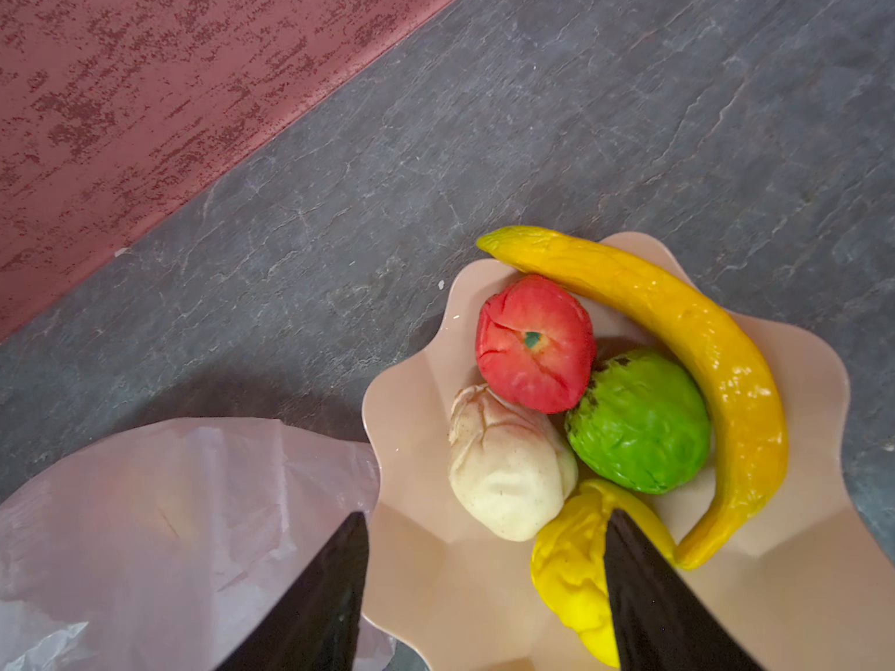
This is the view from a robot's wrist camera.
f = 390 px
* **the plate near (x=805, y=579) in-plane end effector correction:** Right: 13.8 cm and down: 8.0 cm.
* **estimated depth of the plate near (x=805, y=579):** 16.4 cm.
